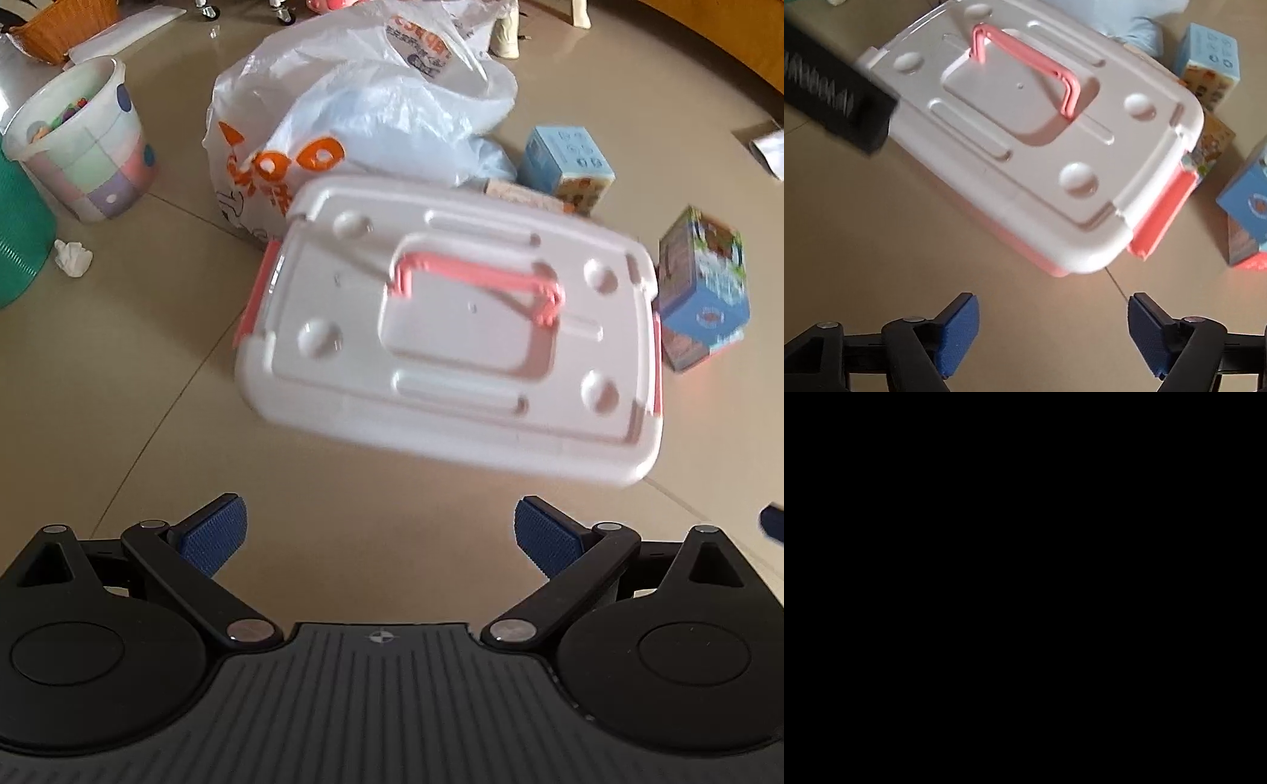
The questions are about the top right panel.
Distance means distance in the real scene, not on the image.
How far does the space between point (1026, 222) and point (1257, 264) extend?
0.969ft

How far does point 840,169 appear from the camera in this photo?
450 millimetres

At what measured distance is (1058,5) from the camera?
400 millimetres

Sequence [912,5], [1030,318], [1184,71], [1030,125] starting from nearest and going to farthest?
[1030,125] < [1030,318] < [1184,71] < [912,5]

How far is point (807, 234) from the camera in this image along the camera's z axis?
41.5 centimetres

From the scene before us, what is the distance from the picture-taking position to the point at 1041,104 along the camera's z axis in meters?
0.305

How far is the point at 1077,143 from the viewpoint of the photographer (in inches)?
11.20

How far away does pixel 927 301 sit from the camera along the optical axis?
390 mm

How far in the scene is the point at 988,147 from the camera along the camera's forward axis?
282 millimetres

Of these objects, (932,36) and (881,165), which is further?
(881,165)

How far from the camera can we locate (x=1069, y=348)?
372mm

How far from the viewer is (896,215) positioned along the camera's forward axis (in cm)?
42.7

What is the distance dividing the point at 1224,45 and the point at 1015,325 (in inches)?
16.80

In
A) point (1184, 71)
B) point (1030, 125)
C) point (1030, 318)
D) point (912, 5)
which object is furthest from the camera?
point (912, 5)

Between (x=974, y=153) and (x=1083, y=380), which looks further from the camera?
(x=1083, y=380)

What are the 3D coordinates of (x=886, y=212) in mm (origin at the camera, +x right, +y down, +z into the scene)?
(-159, 18, 429)

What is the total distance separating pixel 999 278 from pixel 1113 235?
0.178 metres

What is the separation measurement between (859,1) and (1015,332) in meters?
0.593

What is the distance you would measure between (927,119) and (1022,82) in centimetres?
8.3

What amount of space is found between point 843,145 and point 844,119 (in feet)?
1.368

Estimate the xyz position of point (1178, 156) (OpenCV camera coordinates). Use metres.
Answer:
(0.122, -0.032, 0.297)

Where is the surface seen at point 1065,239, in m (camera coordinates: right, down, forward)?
(0.026, 0.029, 0.255)
